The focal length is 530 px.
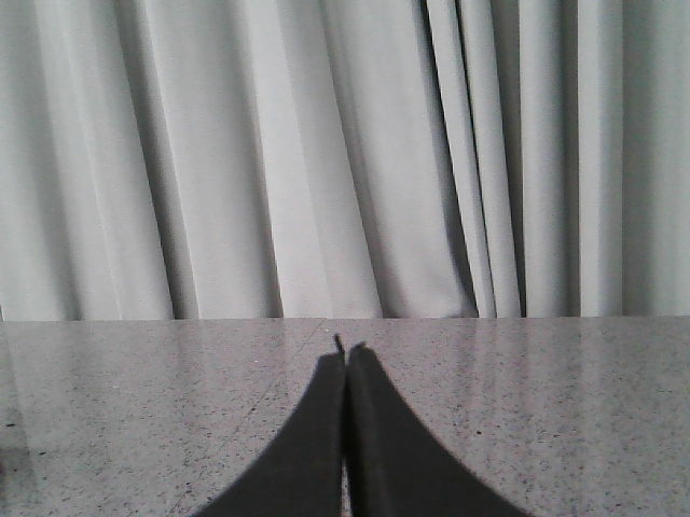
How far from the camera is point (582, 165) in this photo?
1.945 ft

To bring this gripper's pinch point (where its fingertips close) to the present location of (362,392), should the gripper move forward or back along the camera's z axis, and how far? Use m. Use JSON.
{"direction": "back", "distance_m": 0.025}

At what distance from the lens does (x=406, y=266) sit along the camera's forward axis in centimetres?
67.3

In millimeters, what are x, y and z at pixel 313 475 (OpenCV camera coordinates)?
(-5, 30, 69)

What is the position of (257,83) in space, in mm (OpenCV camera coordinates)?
(-114, -203, 655)

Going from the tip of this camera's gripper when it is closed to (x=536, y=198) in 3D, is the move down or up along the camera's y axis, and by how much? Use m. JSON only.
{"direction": "up", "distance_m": 0.088}

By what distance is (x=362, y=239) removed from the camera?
671 mm

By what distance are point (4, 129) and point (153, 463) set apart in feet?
1.883

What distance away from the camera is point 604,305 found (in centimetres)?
61.5

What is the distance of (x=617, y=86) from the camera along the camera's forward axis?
1.850ft

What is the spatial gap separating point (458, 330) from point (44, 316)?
0.592 m

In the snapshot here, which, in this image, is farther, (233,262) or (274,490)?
(233,262)

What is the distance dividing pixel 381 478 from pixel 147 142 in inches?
28.69

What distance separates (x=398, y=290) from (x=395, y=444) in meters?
0.610

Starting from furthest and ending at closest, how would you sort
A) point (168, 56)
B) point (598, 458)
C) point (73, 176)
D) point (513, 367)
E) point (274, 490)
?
point (73, 176)
point (168, 56)
point (513, 367)
point (598, 458)
point (274, 490)

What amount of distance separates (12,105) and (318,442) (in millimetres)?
819

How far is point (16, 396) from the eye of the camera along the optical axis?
1.673 ft

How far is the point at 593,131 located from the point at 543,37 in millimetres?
116

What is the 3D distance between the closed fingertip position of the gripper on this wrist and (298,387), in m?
0.377

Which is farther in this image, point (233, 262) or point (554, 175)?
point (233, 262)

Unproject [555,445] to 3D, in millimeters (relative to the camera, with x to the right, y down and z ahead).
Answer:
(139, 133, 357)

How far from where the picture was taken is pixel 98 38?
67.0 centimetres

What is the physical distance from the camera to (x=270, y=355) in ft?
1.848

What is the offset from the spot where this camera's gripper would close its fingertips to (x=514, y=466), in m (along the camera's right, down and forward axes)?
(0.104, 0.107, 0.220)

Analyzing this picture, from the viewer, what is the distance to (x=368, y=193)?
2.200 ft

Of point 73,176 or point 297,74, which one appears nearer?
point 297,74

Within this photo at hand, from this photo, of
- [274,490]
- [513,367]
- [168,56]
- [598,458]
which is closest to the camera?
[274,490]
